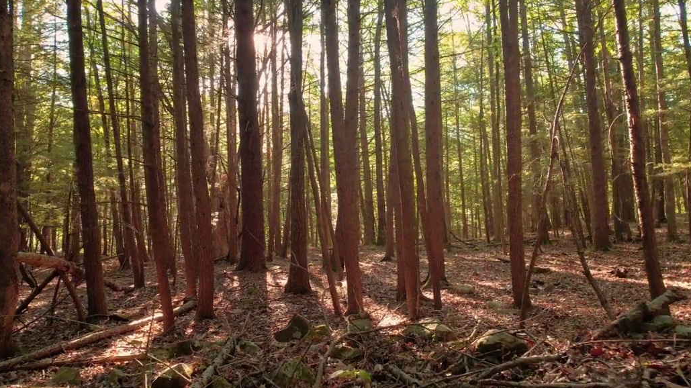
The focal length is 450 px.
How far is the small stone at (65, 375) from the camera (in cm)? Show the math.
Edge pixels: (51, 376), (80, 376)
True size ≈ 33.4 cm
Size in pixels = 80 - 51 = 29 px
Distance from the camera = focal length × true size / size in pixels = 450 × 33.4 / 29 = 518.3 cm
